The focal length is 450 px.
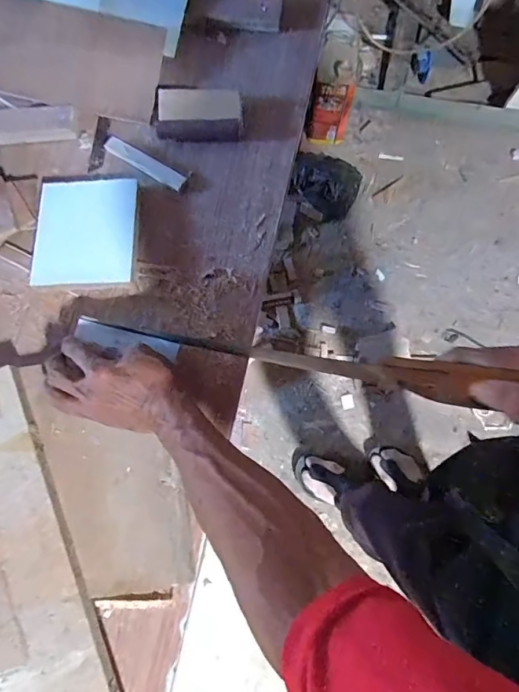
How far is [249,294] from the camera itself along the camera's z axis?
500 mm

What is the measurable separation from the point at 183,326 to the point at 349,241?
932 mm

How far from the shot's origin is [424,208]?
4.399 feet

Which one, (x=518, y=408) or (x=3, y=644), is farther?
(x=3, y=644)

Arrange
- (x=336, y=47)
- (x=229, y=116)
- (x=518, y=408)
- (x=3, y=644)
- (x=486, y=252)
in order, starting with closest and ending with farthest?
(x=518, y=408) → (x=3, y=644) → (x=229, y=116) → (x=336, y=47) → (x=486, y=252)

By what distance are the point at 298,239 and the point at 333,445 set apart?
59.0 centimetres

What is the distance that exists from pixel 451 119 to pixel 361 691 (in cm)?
153.8

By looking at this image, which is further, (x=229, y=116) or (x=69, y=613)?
(x=229, y=116)

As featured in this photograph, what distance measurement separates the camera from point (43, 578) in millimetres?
413

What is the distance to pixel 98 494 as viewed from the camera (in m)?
0.44

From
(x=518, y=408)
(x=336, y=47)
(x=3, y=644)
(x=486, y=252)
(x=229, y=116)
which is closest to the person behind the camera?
(x=518, y=408)

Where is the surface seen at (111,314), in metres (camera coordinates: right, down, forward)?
(-0.165, -0.035, 0.499)

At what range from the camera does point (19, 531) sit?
0.42 m

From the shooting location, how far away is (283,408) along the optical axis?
123.5 centimetres

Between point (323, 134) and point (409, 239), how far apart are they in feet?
1.31

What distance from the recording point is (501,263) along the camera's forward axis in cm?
130.1

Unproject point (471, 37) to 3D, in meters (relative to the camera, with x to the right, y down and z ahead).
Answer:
(0.656, -0.952, 1.383)

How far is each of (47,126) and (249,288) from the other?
0.33 metres

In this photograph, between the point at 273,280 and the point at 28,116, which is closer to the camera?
the point at 28,116

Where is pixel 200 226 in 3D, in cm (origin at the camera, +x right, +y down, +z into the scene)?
(-6.9, -13.9, 52.3)

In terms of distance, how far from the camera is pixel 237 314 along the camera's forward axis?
497 mm

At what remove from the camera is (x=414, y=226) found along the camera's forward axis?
4.367ft

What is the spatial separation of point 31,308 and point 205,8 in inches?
17.09
